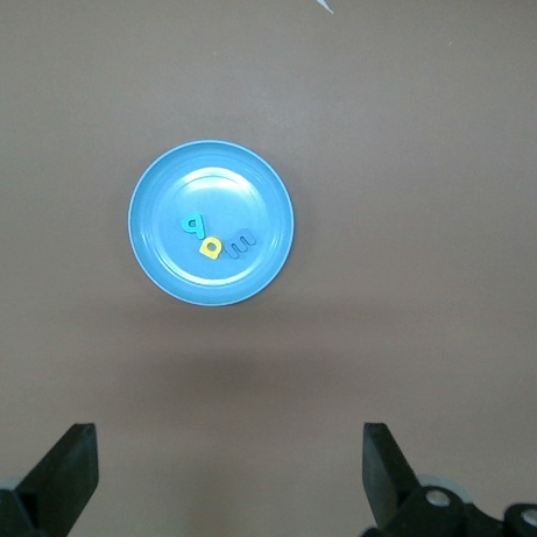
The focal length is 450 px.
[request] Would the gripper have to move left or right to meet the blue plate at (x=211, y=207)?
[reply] left
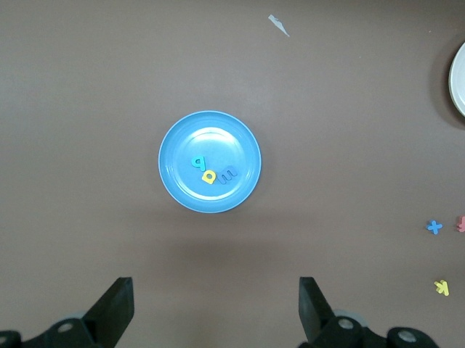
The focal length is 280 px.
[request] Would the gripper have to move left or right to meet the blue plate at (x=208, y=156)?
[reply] left
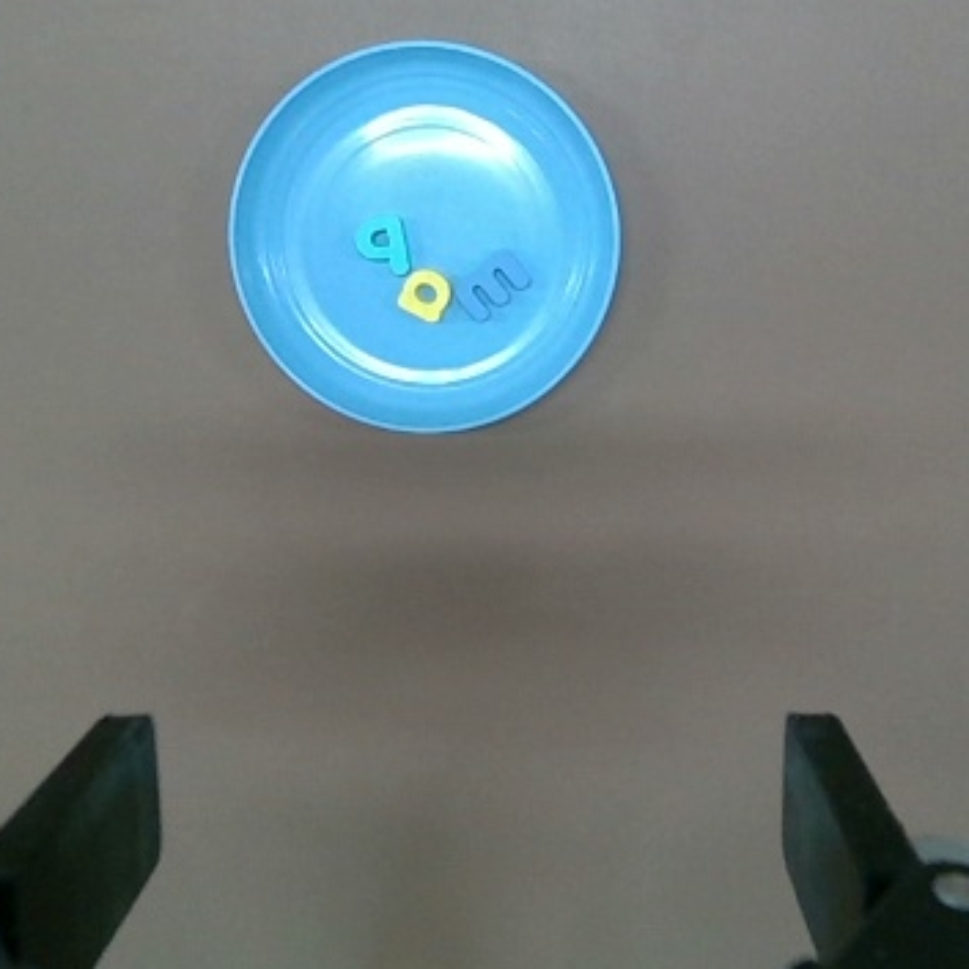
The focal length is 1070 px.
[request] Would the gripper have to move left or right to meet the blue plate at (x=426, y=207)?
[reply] left
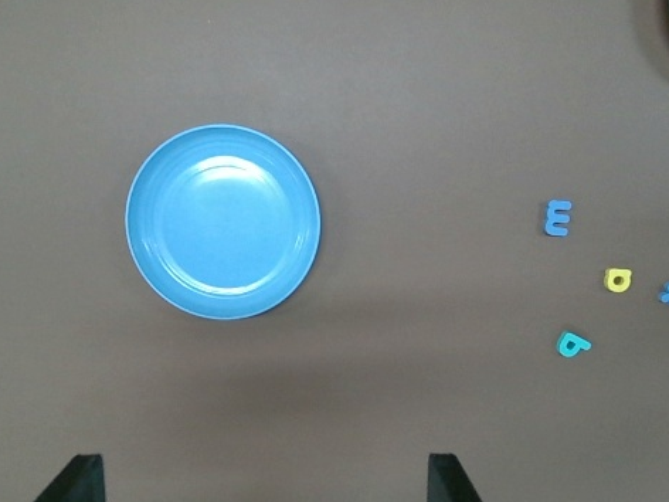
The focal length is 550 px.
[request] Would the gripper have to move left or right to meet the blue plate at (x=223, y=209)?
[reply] left
